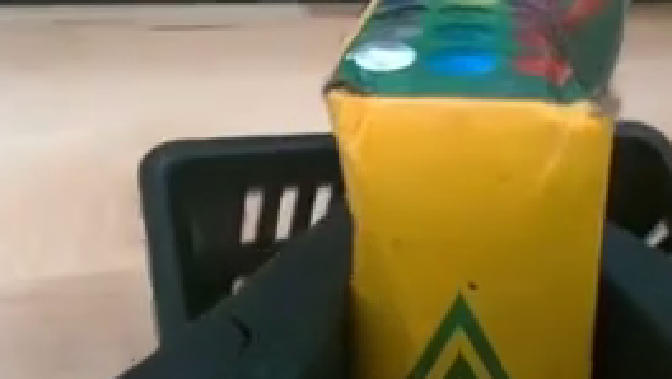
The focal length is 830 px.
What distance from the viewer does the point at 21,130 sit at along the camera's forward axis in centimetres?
22.1

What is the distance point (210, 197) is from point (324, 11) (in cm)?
13.9

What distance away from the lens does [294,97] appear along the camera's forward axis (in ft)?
0.822

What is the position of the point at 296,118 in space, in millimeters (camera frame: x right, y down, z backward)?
(-11, -22, -246)

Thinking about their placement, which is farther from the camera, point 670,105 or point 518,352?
point 670,105

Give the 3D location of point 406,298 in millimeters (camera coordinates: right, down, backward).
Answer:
(7, 10, -80)

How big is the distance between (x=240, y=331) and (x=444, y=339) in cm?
2.1

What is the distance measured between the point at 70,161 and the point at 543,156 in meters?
0.167

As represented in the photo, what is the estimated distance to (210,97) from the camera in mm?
243

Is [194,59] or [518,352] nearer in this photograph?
[518,352]

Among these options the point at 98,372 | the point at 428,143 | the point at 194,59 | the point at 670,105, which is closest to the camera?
the point at 428,143

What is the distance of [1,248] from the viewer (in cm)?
19.7

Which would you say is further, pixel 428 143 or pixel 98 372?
pixel 98 372

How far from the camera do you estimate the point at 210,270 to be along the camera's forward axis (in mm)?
167

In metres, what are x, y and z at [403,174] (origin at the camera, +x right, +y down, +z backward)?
(0.006, -0.002, -0.077)

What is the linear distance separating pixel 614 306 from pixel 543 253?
11 millimetres

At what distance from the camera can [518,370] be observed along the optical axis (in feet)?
0.266

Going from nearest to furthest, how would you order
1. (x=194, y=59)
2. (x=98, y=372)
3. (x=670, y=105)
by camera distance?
(x=98, y=372)
(x=194, y=59)
(x=670, y=105)

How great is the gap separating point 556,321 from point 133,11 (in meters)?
0.211

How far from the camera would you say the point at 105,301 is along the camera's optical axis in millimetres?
193

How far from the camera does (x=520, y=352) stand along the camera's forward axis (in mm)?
81

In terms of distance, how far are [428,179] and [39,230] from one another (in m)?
0.148

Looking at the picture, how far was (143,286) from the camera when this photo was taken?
0.198 meters
